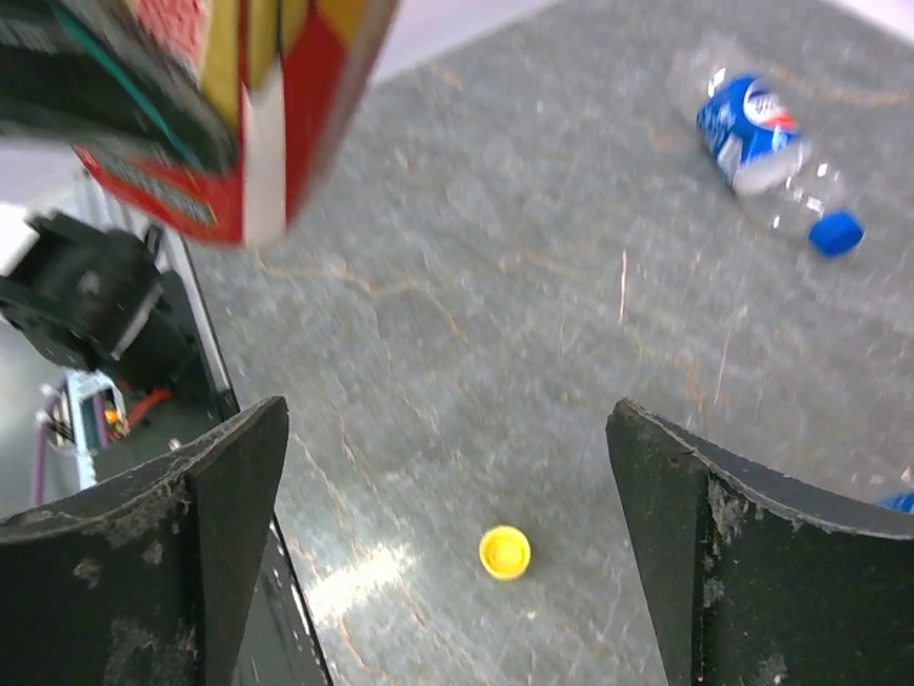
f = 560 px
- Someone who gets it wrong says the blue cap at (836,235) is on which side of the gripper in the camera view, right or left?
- Left.
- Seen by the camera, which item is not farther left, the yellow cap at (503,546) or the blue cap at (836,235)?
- The blue cap.
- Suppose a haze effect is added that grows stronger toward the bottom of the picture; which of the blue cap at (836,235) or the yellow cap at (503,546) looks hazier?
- The yellow cap.
